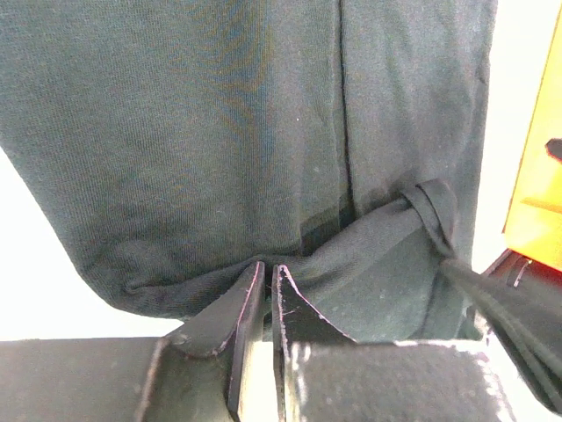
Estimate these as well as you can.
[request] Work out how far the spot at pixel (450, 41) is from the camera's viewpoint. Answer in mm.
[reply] 181
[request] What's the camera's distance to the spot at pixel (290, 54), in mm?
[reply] 123
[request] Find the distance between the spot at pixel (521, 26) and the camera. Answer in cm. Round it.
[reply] 23
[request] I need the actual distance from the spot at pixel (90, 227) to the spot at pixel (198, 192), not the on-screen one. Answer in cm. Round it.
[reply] 3
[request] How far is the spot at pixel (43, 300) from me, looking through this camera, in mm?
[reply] 102
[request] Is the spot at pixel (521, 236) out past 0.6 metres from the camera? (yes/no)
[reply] No
